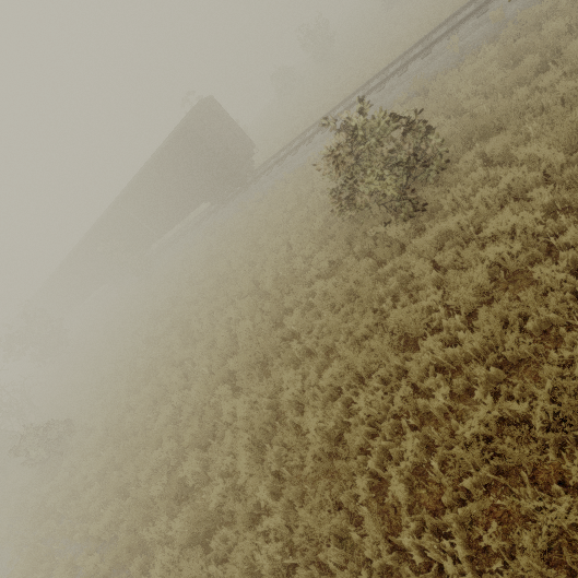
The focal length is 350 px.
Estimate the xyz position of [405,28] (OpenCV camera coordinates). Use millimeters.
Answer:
(6682, -14846, 20444)

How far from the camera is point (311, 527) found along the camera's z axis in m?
5.07

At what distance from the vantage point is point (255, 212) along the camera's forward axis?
1769 cm

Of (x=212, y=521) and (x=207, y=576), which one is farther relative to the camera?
(x=212, y=521)

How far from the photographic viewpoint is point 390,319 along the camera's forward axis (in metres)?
6.28

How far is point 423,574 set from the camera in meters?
4.14

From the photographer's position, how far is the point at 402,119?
7.92 m

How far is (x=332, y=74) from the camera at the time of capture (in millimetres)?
28160

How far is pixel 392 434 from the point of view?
5.48m

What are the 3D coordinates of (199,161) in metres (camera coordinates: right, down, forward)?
(-5.09, -7.21, 20.09)

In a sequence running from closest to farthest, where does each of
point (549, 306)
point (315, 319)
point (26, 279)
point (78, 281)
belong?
point (549, 306) < point (315, 319) < point (78, 281) < point (26, 279)

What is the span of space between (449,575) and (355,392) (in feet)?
10.0

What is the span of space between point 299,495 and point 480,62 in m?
13.1

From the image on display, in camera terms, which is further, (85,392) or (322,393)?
(85,392)

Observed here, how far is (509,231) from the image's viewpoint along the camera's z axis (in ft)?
19.7

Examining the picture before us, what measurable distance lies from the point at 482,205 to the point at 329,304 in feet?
13.0

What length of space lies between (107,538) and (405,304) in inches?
374

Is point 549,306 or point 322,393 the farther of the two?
point 322,393

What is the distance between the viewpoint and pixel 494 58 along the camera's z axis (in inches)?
444

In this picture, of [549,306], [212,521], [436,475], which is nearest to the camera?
[436,475]

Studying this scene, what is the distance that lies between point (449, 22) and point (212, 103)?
40.8ft

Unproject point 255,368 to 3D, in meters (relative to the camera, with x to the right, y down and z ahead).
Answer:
(-0.90, 2.13, 9.20)
